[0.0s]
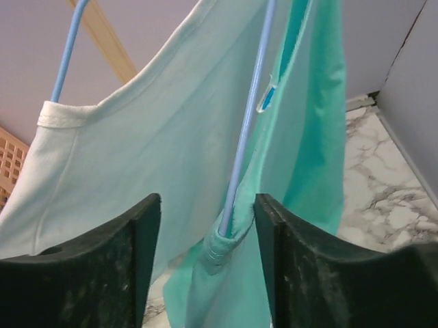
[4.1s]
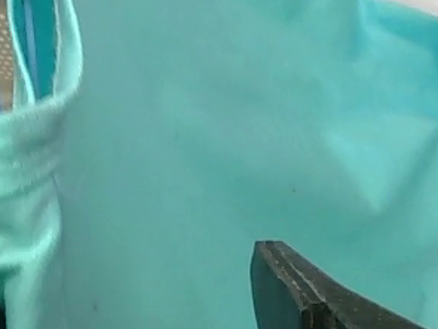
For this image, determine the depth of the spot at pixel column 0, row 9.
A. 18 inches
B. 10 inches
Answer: A
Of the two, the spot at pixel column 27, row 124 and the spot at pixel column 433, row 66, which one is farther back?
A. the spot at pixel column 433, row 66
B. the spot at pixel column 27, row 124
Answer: A
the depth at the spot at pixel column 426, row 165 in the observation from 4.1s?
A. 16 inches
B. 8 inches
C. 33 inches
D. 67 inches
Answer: A
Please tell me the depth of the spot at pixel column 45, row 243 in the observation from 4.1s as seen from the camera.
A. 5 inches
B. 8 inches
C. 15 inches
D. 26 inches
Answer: A
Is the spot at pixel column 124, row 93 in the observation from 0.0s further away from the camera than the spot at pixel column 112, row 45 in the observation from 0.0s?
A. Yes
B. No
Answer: B
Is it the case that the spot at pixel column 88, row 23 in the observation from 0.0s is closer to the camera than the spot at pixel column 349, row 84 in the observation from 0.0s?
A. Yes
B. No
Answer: A
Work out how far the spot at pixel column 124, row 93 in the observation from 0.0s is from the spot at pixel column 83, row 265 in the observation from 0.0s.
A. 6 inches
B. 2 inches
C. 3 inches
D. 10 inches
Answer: A
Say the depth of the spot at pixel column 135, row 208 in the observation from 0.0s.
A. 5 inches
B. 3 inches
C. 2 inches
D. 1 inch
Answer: A
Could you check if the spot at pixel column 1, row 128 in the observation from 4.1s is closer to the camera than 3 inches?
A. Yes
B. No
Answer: B
